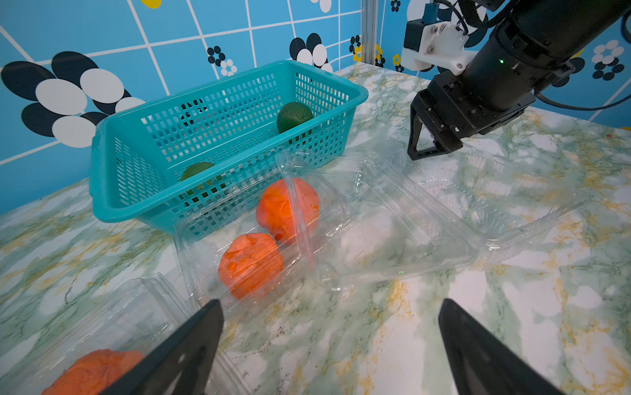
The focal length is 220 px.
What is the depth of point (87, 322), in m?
0.24
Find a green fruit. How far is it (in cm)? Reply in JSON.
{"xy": [294, 114], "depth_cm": 37.7}
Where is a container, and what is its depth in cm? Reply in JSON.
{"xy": [504, 204], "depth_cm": 30.3}
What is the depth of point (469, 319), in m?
0.08
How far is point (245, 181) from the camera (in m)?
0.29
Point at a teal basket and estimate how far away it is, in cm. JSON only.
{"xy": [213, 124], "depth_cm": 43.9}
